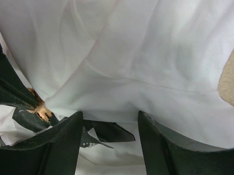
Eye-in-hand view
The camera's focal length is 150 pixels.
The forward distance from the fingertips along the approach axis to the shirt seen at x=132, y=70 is 12 mm.
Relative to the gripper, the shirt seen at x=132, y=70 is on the right.
